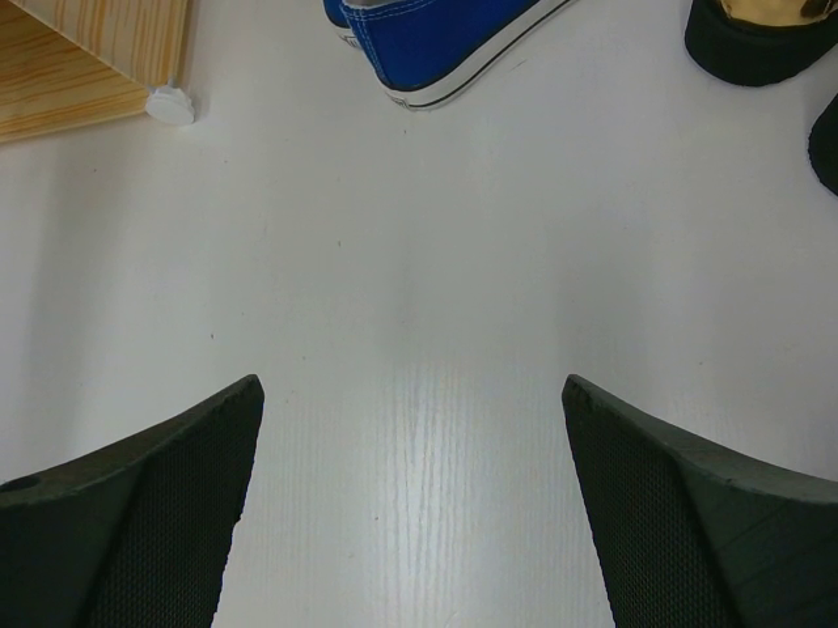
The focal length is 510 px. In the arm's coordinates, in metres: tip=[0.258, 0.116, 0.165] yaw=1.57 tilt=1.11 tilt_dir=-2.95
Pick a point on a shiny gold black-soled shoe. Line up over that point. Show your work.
Shiny gold black-soled shoe: at (749, 42)
Spot straight below the gripper: (513, 403)
Gap right in the image ≈ 0.131 m
Gap up in the image ≈ 0.168 m
Image right, in the arm's axes = (cos(yaw), sin(yaw)) = (cos(1.57), sin(1.57)) = (0.001, 1.000)
Image up, in the arm's axes = (-sin(yaw), cos(yaw)) = (-1.000, 0.001)
Move = gap right * image right + gap up * image up = 0.131 * (0.001, 1.000) + 0.168 * (-1.000, 0.001) = (-0.168, 0.131) m
Goal = tip + move = (0.258, 0.116) + (-0.168, 0.131) = (0.090, 0.247) m
Distance to move = sqrt((-0.168)^2 + 0.131^2) = 0.213 m
Already lined up (within 0.02 m)? 0.213 >= 0.02, so no
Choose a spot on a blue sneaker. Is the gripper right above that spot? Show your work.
Blue sneaker: at (428, 49)
Spot straight below the gripper: (513, 403)
Gap right in the image ≈ -0.030 m
Gap up in the image ≈ 0.207 m
Image right, in the arm's axes = (cos(yaw), sin(yaw)) = (cos(1.57), sin(1.57)) = (0.001, 1.000)
Image up, in the arm's axes = (-sin(yaw), cos(yaw)) = (-1.000, 0.001)
Move = gap right * image right + gap up * image up = -0.030 * (0.001, 1.000) + 0.207 * (-1.000, 0.001) = (-0.207, -0.030) m
Goal = tip + move = (0.258, 0.116) + (-0.207, -0.030) = (0.051, 0.086) m
Distance to move = sqrt((-0.207)^2 + (-0.030)^2) = 0.209 m
Lined up (within 0.02 m)? 0.209 >= 0.02, so no
